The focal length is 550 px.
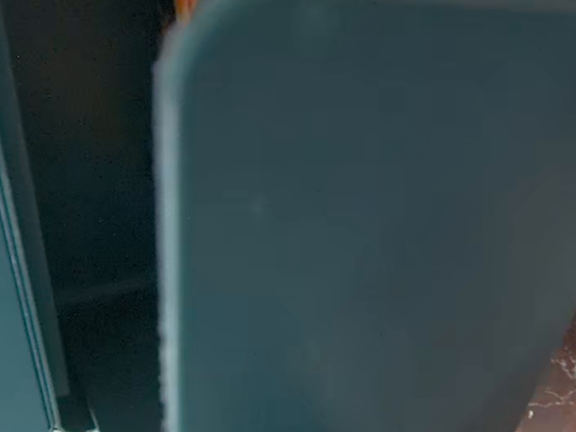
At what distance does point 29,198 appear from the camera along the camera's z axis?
0.582ft

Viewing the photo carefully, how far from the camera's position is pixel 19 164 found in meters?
0.170

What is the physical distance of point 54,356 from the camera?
0.207m

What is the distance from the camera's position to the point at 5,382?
200 millimetres

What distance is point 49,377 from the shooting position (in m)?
0.206

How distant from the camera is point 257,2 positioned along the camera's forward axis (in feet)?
0.145

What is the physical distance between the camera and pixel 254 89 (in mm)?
47

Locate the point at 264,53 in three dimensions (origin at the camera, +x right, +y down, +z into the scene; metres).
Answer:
(-0.001, -0.012, 0.046)

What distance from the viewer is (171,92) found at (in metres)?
0.045

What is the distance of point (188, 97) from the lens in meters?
0.045
